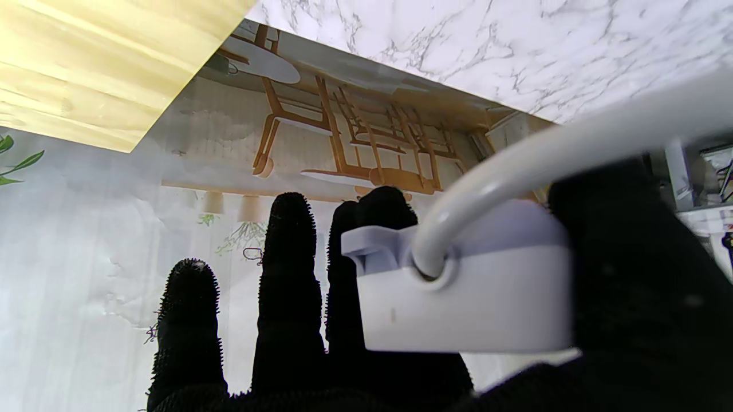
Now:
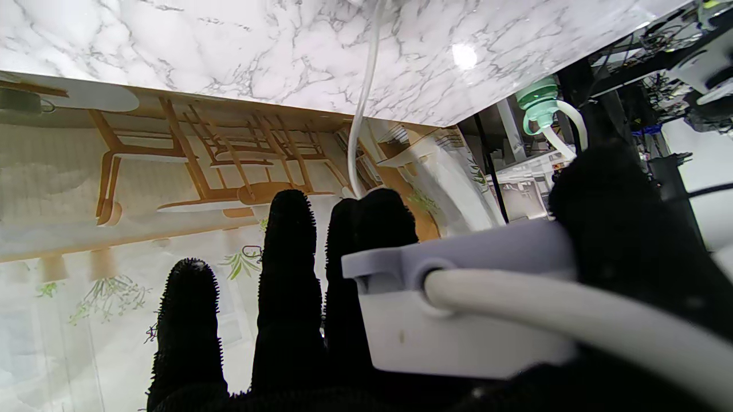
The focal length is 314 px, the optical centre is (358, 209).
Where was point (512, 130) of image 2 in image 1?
[678, 171]
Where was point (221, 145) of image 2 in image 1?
[362, 126]
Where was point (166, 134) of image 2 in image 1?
[318, 108]
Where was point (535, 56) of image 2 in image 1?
out of view
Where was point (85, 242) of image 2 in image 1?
[241, 187]
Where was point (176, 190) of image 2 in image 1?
[319, 158]
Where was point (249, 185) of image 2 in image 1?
[381, 168]
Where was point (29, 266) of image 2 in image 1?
[198, 195]
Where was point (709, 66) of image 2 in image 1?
out of view
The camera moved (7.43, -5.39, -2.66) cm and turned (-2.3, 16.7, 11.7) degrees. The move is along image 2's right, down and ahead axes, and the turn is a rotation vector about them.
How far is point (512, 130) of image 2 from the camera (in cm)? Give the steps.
Same point in image 1: (678, 171)
Lens distortion: small
Without the rotation = (678, 171) rotated by (2.3, -16.7, -11.7) degrees = (521, 123)
Shift in x = 521 - 512 = 9 px, too small to triangulate
Depth: about 219.9 cm
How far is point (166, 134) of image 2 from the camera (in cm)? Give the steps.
Same point in image 1: (318, 108)
Lens distortion: small
Without the rotation = (318, 108) rotated by (2.3, -16.7, -11.7) degrees = (193, 105)
Shift in y = 105 - 134 = -29 px
Pixels from centre = 105 - 209 = -104 px
Depth = (focal length * move down - pixels from centre * move ahead) / shift = (314 * (-5.39) - (-104) * (-2.66)) / (-29) = (-1692.46 - 276.64) / (-29) = -1969.1 / (-29) = 67.9 cm
